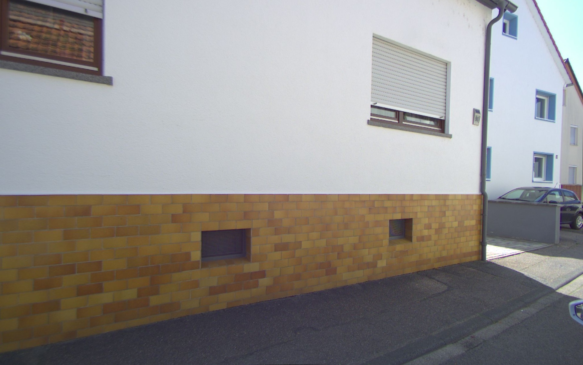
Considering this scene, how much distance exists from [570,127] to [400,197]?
27.2 metres

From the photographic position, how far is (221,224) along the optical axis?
332 cm

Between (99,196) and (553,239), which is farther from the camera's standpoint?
(553,239)

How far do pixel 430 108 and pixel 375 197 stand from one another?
206cm

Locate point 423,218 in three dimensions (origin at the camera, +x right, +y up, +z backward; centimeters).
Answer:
(224, -56, -518)

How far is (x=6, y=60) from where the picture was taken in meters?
2.47

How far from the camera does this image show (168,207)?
10.00 feet

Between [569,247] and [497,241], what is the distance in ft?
5.02

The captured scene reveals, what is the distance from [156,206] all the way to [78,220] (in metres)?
0.65

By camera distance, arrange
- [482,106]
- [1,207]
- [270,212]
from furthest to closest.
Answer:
[482,106] → [270,212] → [1,207]

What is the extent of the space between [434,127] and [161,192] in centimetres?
479

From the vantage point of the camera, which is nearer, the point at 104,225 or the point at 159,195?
the point at 104,225

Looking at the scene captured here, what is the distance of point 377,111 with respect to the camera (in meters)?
5.10

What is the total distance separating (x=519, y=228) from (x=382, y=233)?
678 cm

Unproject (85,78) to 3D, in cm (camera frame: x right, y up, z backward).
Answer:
(-185, 91, -265)

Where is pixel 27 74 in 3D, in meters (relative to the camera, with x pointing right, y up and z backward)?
(-2.22, 0.88, -2.49)

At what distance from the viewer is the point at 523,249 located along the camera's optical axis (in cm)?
714

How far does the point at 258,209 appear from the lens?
3600 millimetres

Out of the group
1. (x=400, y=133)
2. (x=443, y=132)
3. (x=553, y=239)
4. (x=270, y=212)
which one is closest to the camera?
(x=270, y=212)

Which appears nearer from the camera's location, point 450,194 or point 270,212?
point 270,212

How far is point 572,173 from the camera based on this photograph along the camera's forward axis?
23168 mm

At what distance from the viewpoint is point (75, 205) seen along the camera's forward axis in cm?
265

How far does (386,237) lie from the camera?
4.87 metres
